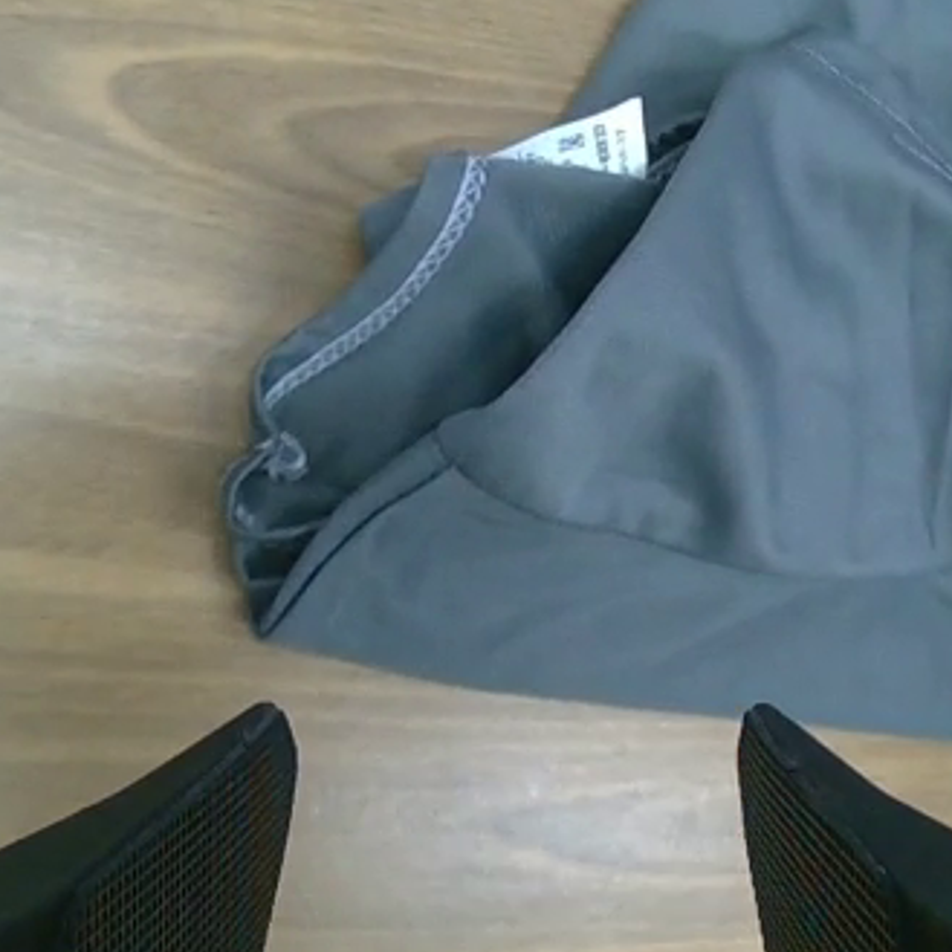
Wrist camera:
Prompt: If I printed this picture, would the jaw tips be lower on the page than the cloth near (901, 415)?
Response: Yes

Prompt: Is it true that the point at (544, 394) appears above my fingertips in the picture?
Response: Yes

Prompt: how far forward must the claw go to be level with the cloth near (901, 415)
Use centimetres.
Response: Roughly 12.0 cm

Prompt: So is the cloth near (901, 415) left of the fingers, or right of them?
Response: Right

